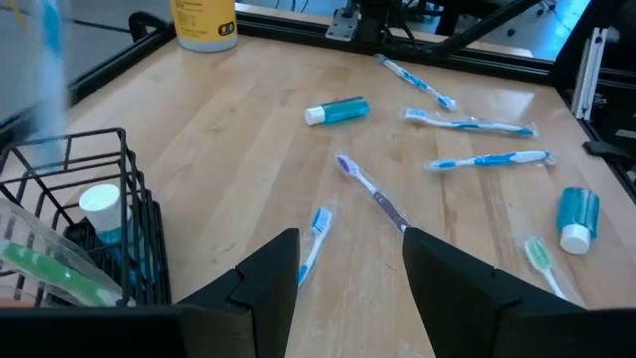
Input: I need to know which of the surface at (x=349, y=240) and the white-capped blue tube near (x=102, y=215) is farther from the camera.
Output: surface at (x=349, y=240)
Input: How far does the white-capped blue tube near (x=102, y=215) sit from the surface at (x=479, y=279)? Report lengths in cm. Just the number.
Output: 20.7
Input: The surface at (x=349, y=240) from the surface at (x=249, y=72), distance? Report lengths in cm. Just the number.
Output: 35.9
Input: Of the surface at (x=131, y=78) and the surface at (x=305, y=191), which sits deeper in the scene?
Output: surface at (x=131, y=78)
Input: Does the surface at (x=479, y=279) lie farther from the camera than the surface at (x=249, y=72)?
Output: no
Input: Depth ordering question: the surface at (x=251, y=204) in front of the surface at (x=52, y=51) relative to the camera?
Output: no
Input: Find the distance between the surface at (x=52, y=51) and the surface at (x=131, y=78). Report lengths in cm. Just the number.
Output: 31.3
